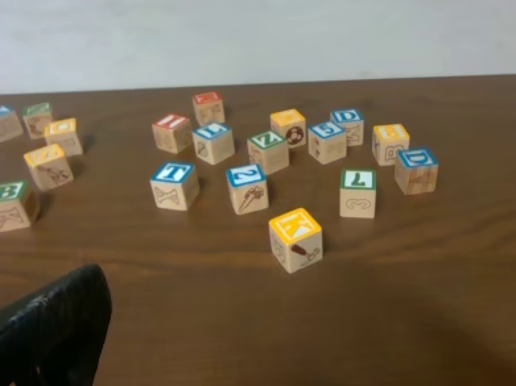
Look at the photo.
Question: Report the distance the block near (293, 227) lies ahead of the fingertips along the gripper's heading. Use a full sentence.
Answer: Measured along the approach axis, the fingertips are short of the block near (293, 227) by 186 millimetres.

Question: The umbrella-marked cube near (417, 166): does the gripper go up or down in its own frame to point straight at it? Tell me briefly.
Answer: Move the gripper down.

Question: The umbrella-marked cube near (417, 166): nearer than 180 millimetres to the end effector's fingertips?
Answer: no

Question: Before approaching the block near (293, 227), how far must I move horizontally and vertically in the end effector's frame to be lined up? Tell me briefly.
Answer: Shift 21 millimetres to the left and 110 millimetres down.

